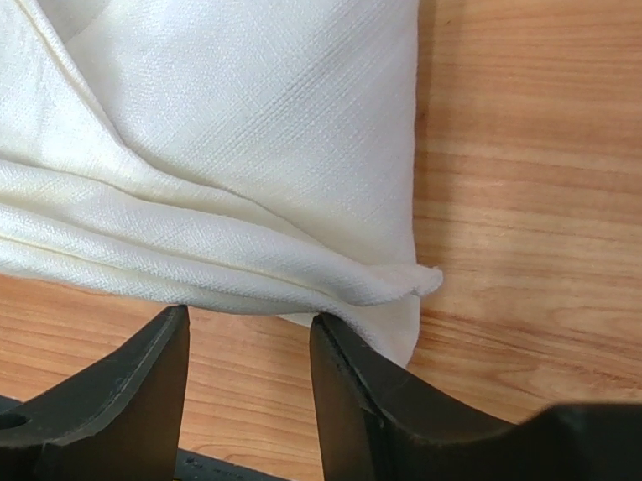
<question>sideways offset the cloth at (133, 119) vs gripper
A) right: 3 centimeters
B) left: 3 centimeters</question>
<answer>B</answer>
<question>Forward distance along the gripper's axis, fingertips to the cloth at (133, 119)?
A) 12 centimeters
B) 5 centimeters
C) 8 centimeters</question>
<answer>B</answer>
